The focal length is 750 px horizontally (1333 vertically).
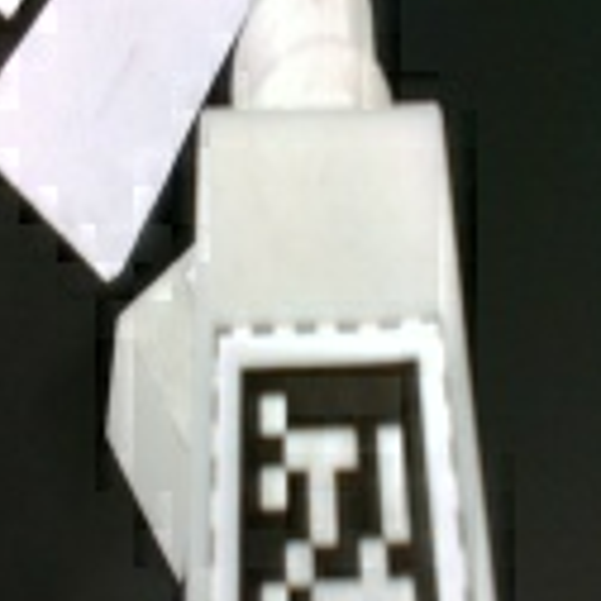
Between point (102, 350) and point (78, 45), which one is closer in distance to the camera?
point (102, 350)

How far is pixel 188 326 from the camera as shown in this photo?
0.18 m

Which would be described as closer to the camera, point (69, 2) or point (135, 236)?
point (135, 236)

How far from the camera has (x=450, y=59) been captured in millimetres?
287

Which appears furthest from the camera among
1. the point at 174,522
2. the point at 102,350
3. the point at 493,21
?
the point at 493,21

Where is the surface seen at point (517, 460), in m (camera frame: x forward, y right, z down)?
(0.232, 0.067, 0.028)

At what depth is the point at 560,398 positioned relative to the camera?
0.805 feet

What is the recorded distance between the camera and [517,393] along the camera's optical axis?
24.1 cm

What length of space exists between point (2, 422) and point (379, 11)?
0.531 ft

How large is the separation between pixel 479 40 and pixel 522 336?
0.08m

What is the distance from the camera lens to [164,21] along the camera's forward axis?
0.820ft

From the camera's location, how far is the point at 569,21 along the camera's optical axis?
31.8 centimetres

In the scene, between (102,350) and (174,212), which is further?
(174,212)

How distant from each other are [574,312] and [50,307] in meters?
0.17

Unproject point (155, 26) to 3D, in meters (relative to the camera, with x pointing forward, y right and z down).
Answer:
(0.248, -0.047, -0.050)

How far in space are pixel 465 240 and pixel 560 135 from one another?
0.06 meters

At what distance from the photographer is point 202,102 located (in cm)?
24.3

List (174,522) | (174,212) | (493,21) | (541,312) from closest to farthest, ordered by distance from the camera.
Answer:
(174,522)
(174,212)
(541,312)
(493,21)

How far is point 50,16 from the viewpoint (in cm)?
23.6

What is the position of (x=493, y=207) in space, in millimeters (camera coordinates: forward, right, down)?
(267, 68, -18)

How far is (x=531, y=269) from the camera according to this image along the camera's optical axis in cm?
26.1

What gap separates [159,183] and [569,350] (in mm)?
139

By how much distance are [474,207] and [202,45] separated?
0.10m
